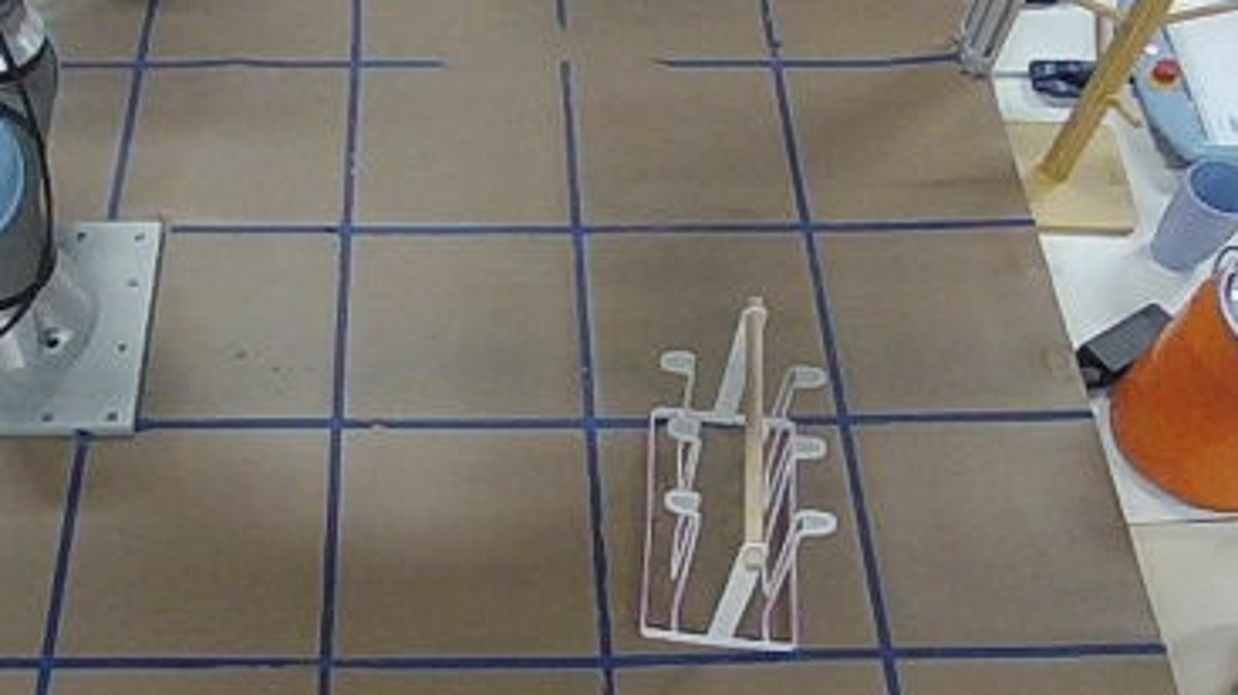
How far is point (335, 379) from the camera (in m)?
1.21
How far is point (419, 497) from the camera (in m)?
1.14
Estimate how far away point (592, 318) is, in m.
1.24
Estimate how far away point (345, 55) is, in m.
1.43
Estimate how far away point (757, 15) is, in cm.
145.3
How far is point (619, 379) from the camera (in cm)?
120.3
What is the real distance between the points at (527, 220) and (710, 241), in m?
0.19
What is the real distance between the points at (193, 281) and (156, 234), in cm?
7.1
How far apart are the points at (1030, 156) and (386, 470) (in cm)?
85.1
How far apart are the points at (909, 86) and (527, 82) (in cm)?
42.7
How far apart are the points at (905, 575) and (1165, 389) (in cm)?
31.2
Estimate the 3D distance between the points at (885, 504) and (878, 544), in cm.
4.3
